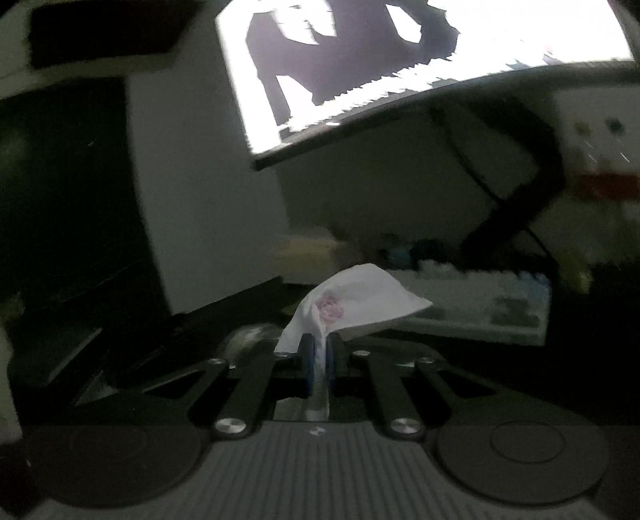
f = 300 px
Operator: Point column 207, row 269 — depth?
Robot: 116.0 centimetres
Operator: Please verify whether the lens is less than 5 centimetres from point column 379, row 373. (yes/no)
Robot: no
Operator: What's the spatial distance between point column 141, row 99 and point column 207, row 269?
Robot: 89.3 centimetres
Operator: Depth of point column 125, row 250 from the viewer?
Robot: 110.8 centimetres
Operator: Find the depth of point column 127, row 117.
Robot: 103.9 centimetres
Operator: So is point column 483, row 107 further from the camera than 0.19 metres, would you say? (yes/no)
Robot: yes
